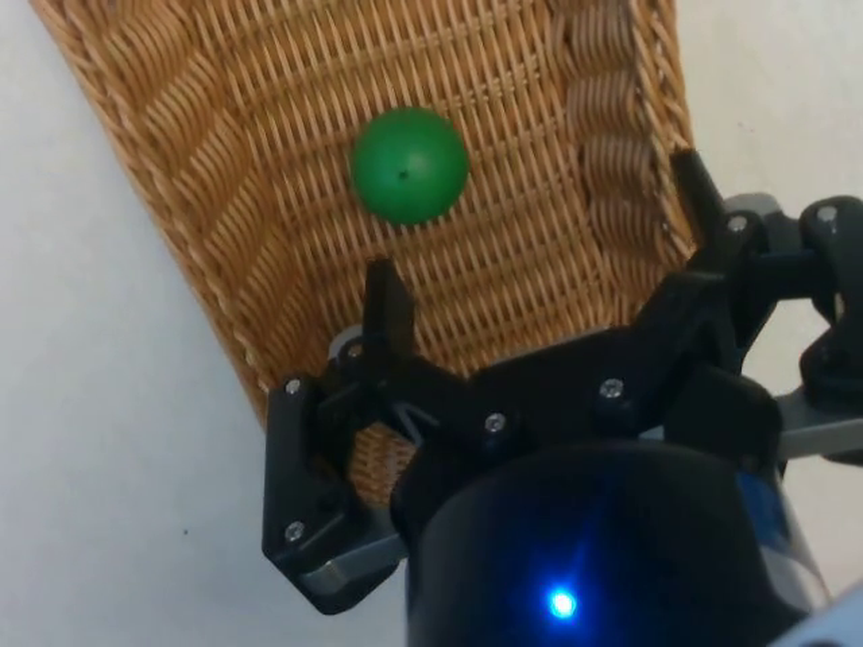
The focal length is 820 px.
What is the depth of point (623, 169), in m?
0.317
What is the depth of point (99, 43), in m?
0.266
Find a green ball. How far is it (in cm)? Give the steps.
Position in the image: (409, 162)
Endpoints: (353, 184), (464, 147)
Apparent size = √((464 − 353)² + (184 − 147)²) = 117 px
Real size ≈ 4.6 cm
Depth = focal length × real size ÷ apparent size = 820 × 4.6 ÷ 117 = 32.2 cm
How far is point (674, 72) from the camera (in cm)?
28.2
